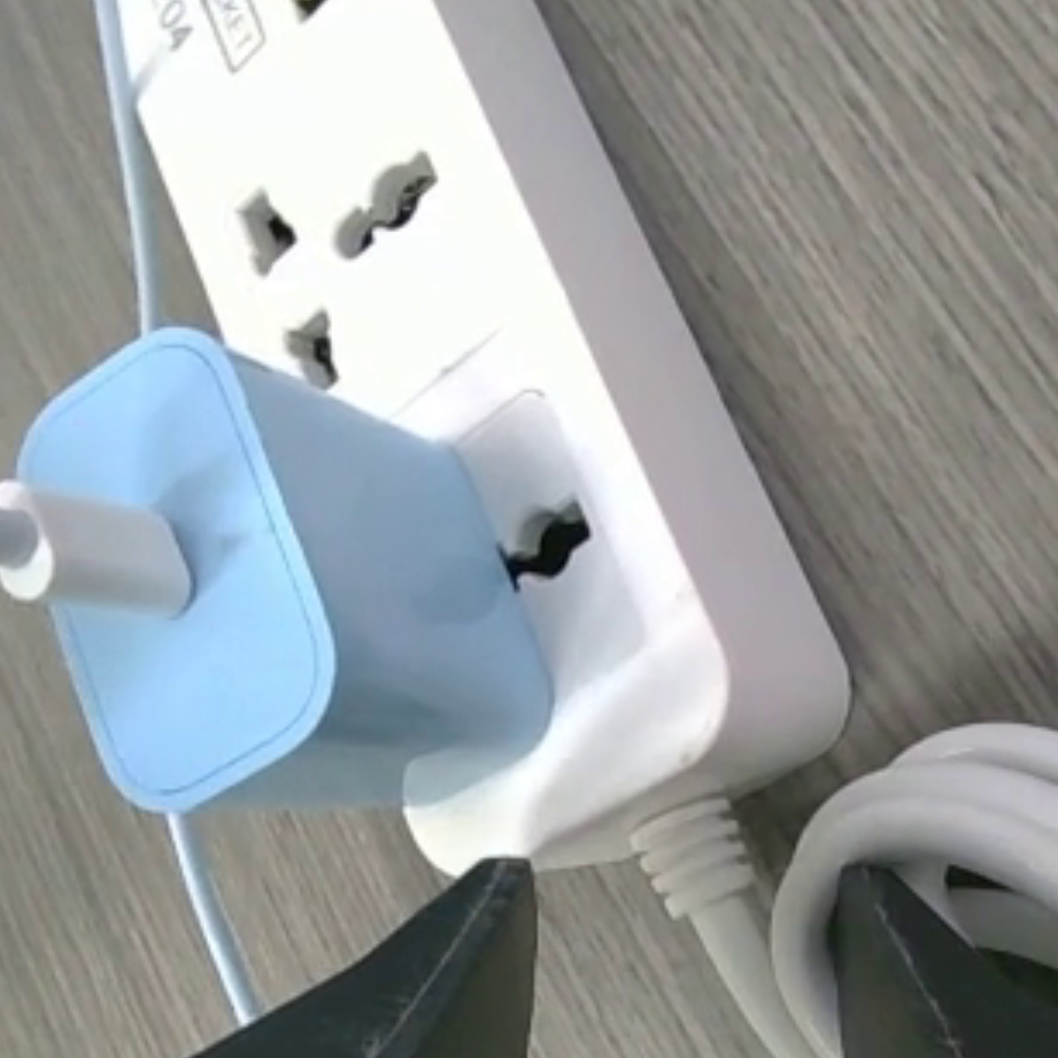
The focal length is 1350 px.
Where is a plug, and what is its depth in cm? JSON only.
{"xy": [346, 659], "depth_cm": 11.2}
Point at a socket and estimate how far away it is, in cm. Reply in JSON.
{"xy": [353, 74], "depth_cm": 16.3}
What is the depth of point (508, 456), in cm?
15.0
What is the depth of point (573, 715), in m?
0.145
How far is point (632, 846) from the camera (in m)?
0.155
